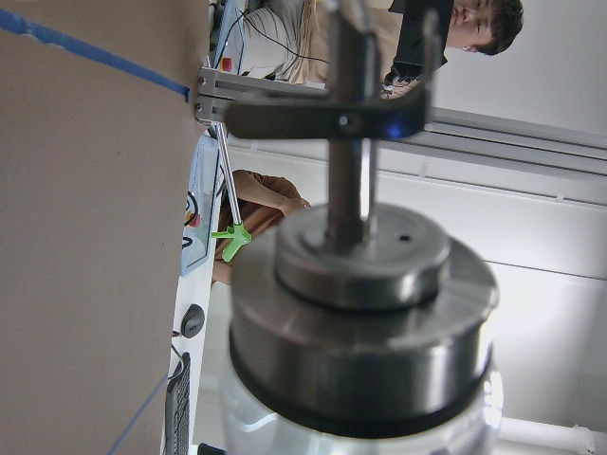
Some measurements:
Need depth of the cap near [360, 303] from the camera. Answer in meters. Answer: around 0.152 meters
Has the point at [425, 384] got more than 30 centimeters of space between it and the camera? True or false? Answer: false
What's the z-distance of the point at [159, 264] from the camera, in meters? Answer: around 0.540 meters
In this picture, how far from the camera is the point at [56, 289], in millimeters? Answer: around 321 millimeters
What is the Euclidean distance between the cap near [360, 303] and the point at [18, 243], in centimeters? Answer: around 22.9 centimeters
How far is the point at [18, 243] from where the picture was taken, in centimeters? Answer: around 27.0 centimeters
